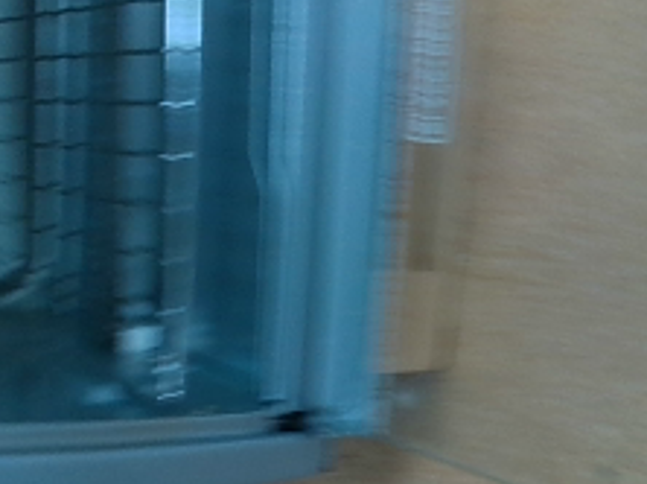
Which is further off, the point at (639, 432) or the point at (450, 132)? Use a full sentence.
Measured from the camera, the farther of the point at (639, 432) and the point at (450, 132) is the point at (450, 132).
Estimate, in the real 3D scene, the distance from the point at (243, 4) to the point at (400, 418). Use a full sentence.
Measured point to point, the point at (243, 4) and the point at (400, 418) are 197 millimetres apart.
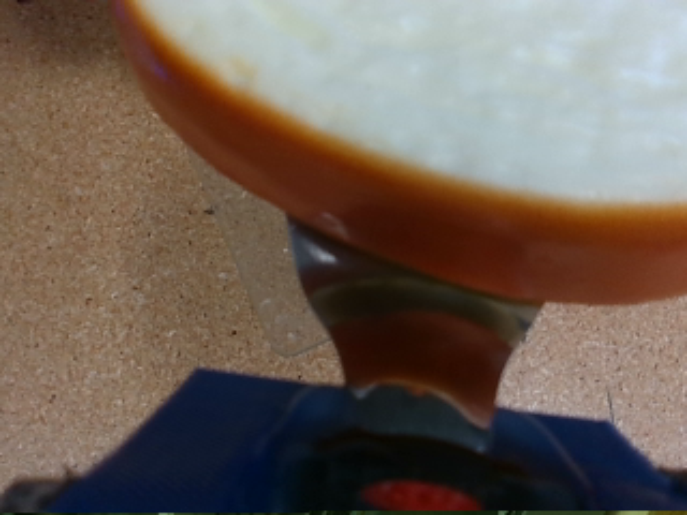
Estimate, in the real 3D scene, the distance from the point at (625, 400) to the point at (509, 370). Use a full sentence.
Measured point to point, the point at (625, 400) and the point at (509, 370) are 49 millimetres apart.
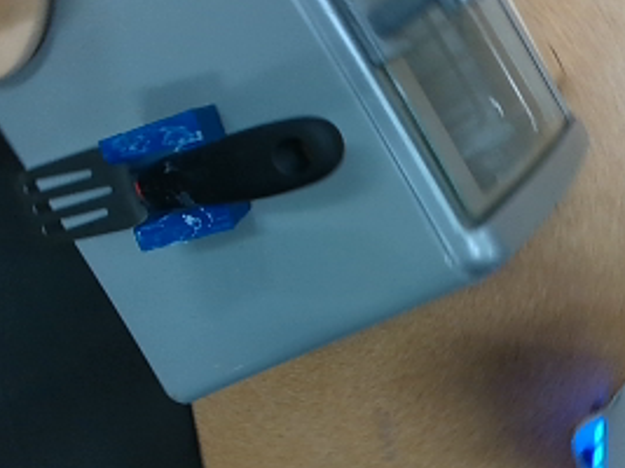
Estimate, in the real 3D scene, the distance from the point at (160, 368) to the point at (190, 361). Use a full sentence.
Measured point to point, the point at (160, 368) and the point at (190, 361) are 20 millimetres apart.
